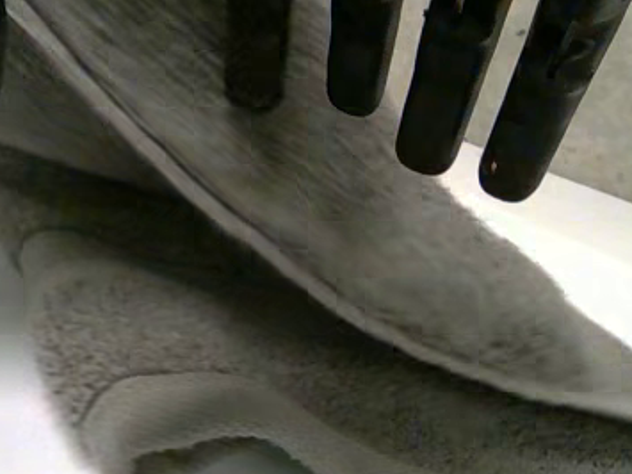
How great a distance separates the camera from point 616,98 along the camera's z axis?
578 millimetres

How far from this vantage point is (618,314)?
386 millimetres

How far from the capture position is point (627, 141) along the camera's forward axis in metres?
0.576

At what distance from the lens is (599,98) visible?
587 millimetres

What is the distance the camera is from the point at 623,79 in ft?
1.880

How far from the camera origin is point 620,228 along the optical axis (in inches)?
20.17

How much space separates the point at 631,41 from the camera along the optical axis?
0.568m

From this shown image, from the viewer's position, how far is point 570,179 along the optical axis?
607 millimetres
